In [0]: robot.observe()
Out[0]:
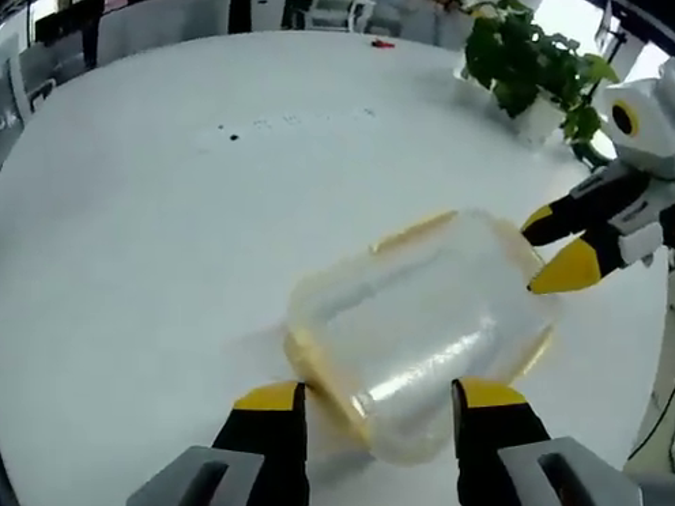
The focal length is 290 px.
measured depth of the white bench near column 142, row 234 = 8.7 in
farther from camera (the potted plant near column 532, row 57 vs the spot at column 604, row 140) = The spot at column 604, row 140
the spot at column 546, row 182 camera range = 15.8 in
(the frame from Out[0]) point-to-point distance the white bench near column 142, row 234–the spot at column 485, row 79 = 26.5 in
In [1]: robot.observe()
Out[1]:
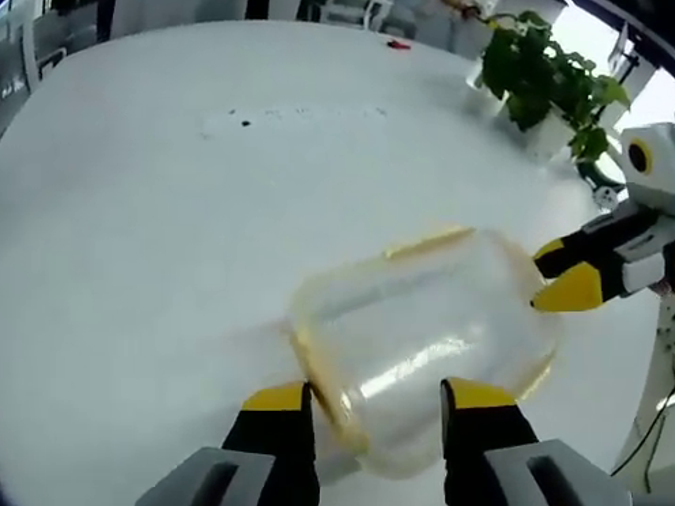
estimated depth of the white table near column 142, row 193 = 8.8 in
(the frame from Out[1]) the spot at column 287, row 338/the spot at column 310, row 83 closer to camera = The spot at column 287, row 338
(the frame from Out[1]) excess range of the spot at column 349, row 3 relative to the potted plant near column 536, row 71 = 59.5 in
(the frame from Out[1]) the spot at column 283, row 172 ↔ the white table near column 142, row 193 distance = 5.7 in
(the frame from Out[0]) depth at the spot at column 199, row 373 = 6.7 in
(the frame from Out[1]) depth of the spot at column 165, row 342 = 6.6 in
